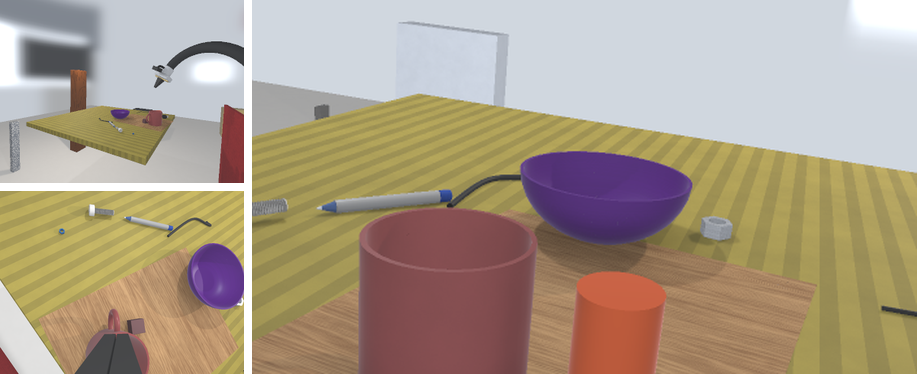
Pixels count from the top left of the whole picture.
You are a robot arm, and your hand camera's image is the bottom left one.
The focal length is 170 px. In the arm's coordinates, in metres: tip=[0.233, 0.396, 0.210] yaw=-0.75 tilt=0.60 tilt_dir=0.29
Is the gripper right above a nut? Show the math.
Nut: pixel (61, 229)
Going straight down, the gripper lands at: (85, 323)
Offset right in the image ≈ -0.051 m
Offset up in the image ≈ 0.184 m
Image right, in the arm's axes = (cos(yaw), sin(yaw)) = (cos(-0.75), sin(-0.75)) = (0.732, -0.682)
Image up, in the arm's axes = (-sin(yaw), cos(yaw)) = (0.682, 0.732)
Move = offset right * image right + offset up * image up = -0.051 * (0.732, -0.682) + 0.184 * (0.682, 0.732) = (0.088, 0.169) m
Goal = tip + move = (0.233, 0.396) + (0.088, 0.169) = (0.321, 0.565) m
Distance to move = sqrt(0.088^2 + 0.169^2) = 0.191 m
Lined up (within 0.02 m)? 0.191 >= 0.02, so no
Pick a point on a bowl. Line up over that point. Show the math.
Bowl: pixel (216, 276)
Going straight down, the gripper lands at: (85, 323)
Offset right in the image ≈ 0.325 m
Offset up in the image ≈ 0.106 m
Image right, in the arm's axes = (cos(yaw), sin(yaw)) = (cos(-0.75), sin(-0.75)) = (0.732, -0.682)
Image up, in the arm's axes = (-sin(yaw), cos(yaw)) = (0.682, 0.732)
Move = offset right * image right + offset up * image up = 0.325 * (0.732, -0.682) + 0.106 * (0.682, 0.732) = (0.310, -0.144) m
Goal = tip + move = (0.233, 0.396) + (0.310, -0.144) = (0.543, 0.252) m
Distance to move = sqrt(0.310^2 + (-0.144)^2) = 0.342 m
Lined up before the move (within 0.02 m)? 0.342 >= 0.02, so no
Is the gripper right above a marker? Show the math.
Marker: pixel (149, 223)
Going straight down, the gripper lands at: (85, 323)
Offset right in the image ≈ 0.138 m
Offset up in the image ≈ 0.224 m
Image right, in the arm's axes = (cos(yaw), sin(yaw)) = (cos(-0.75), sin(-0.75)) = (0.732, -0.682)
Image up, in the arm's axes = (-sin(yaw), cos(yaw)) = (0.682, 0.732)
Move = offset right * image right + offset up * image up = 0.138 * (0.732, -0.682) + 0.224 * (0.682, 0.732) = (0.254, 0.070) m
Goal = tip + move = (0.233, 0.396) + (0.254, 0.070) = (0.487, 0.466) m
Distance to move = sqrt(0.254^2 + 0.070^2) = 0.263 m
Lined up (within 0.02 m)? 0.263 >= 0.02, so no
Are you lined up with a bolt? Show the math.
Bolt: pixel (99, 211)
Going straight down, the gripper lands at: (85, 323)
Offset right in the image ≈ 0.021 m
Offset up in the image ≈ 0.231 m
Image right, in the arm's axes = (cos(yaw), sin(yaw)) = (cos(-0.75), sin(-0.75)) = (0.732, -0.682)
Image up, in the arm's axes = (-sin(yaw), cos(yaw)) = (0.682, 0.732)
Move = offset right * image right + offset up * image up = 0.021 * (0.732, -0.682) + 0.231 * (0.682, 0.732) = (0.173, 0.155) m
Goal = tip + move = (0.233, 0.396) + (0.173, 0.155) = (0.406, 0.551) m
Distance to move = sqrt(0.173^2 + 0.155^2) = 0.232 m
Lined up (within 0.02 m)? 0.232 >= 0.02, so no
